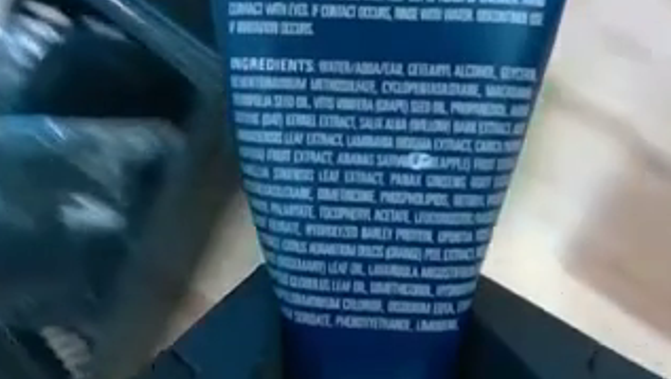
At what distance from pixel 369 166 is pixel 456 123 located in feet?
0.037

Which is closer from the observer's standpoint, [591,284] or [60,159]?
[591,284]

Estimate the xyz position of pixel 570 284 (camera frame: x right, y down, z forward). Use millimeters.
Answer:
(66, 27, 197)

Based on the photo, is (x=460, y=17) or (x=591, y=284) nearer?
(x=460, y=17)

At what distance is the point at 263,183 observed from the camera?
0.085m

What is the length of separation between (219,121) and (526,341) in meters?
0.143

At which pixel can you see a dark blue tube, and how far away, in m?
[386, 104], 0.081 m

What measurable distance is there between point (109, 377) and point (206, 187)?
0.081 meters

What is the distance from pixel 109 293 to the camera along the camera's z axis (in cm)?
21.8

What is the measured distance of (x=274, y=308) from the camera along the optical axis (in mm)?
88

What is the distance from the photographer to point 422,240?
8.5 centimetres

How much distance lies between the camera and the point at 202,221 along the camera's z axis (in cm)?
24.6

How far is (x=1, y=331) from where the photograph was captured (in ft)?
0.902

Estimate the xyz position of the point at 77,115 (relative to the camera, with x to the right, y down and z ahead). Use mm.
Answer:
(-88, -25, 230)

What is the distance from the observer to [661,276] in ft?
0.606

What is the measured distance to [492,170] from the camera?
85mm

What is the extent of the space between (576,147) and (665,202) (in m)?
0.027

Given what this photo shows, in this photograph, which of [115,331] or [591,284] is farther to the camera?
[115,331]
